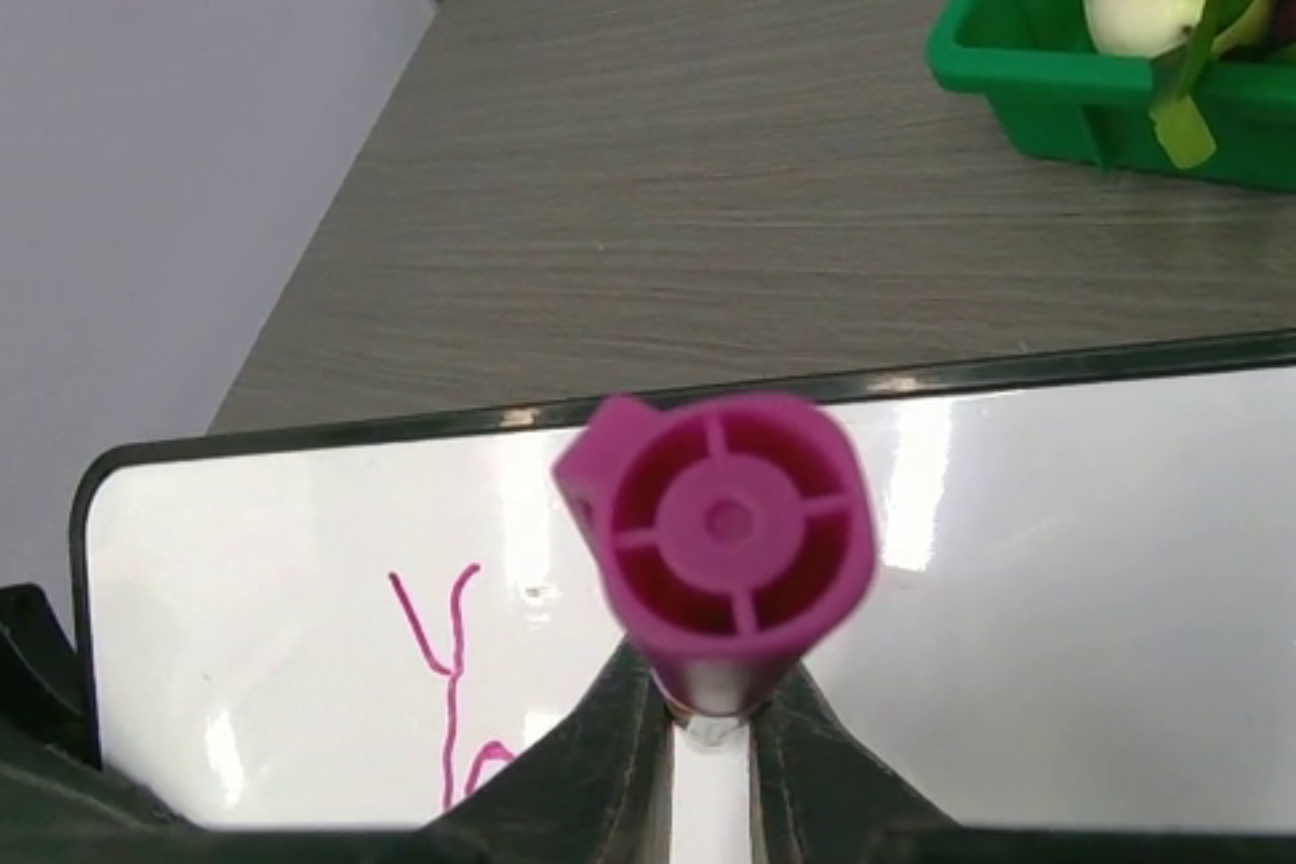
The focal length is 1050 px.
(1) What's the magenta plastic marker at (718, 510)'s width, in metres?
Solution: Somewhere near 0.017m.
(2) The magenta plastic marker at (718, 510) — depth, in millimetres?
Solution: Approximately 63mm.
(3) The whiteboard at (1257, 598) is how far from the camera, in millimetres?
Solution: The camera is 161mm from the whiteboard at (1257, 598).
